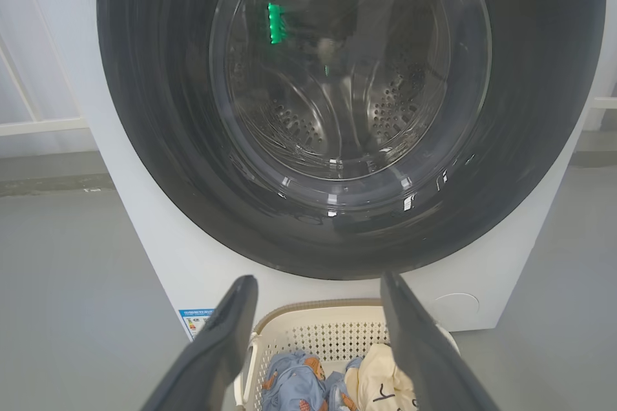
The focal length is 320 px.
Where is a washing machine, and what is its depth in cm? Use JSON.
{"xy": [335, 136], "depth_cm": 42.7}
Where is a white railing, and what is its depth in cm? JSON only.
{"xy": [39, 125], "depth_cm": 104.8}
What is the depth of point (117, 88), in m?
0.308
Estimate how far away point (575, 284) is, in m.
0.709
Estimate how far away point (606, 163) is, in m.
1.203
